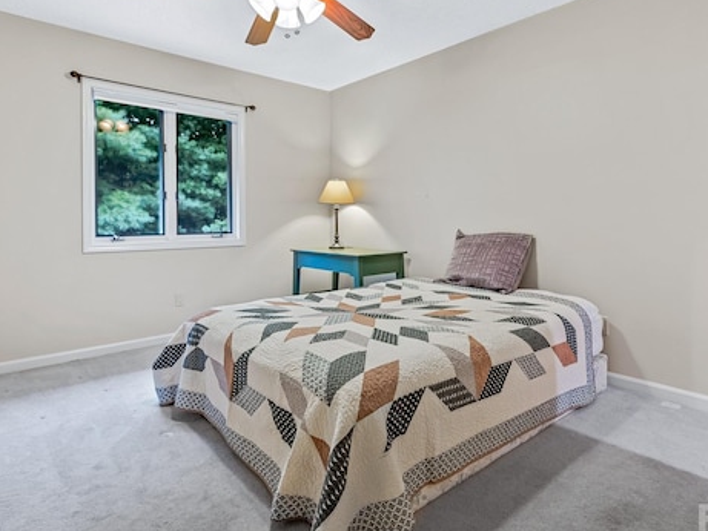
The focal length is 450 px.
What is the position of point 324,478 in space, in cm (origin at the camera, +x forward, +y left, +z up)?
(138, 8, -62)

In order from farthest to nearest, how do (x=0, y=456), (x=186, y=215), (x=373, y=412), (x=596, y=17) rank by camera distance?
(x=186, y=215) → (x=596, y=17) → (x=0, y=456) → (x=373, y=412)

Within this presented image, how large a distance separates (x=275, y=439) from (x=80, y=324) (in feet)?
7.88

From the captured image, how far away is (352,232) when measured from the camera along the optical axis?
4.57 metres

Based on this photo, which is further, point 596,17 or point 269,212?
point 269,212

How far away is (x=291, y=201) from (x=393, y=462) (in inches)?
132

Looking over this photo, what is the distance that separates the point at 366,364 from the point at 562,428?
120 cm

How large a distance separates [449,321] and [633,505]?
3.03ft

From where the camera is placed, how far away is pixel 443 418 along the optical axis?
64.2 inches

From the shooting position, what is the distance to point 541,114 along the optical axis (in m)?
2.89

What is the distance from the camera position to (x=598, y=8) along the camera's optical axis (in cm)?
256

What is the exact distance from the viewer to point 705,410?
7.67 feet

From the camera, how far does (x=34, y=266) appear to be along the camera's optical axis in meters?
3.14

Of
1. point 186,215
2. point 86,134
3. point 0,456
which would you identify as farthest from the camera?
point 186,215

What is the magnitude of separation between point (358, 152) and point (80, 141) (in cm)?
235

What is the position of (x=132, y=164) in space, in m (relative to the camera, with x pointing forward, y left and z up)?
(3.57, 1.78, 0.82)

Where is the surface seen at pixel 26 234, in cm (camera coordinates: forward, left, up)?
(309, 223, 23)

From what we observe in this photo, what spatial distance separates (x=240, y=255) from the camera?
415cm

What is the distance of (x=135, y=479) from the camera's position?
1.84m

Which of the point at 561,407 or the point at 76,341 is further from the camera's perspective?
the point at 76,341

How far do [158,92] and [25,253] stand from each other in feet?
5.04

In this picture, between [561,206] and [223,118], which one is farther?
[223,118]

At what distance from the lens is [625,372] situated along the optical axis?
8.66ft
